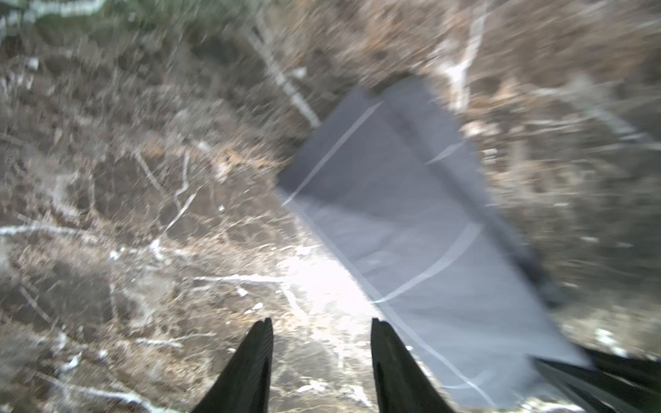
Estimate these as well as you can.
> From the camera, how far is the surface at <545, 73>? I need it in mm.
175
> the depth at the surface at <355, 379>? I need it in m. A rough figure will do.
0.23
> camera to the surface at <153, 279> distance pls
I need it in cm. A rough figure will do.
22
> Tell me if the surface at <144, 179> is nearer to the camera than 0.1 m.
No
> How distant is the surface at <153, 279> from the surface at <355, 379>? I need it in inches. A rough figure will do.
9
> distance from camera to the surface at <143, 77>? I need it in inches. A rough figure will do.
7
